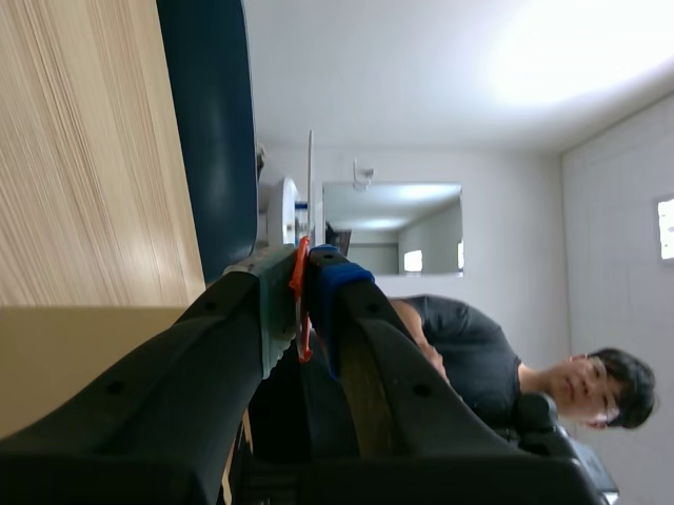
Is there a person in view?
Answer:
yes
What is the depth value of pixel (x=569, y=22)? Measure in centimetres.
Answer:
Close to 146.8 centimetres.
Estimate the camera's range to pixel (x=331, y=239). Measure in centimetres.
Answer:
304.7 centimetres or so.
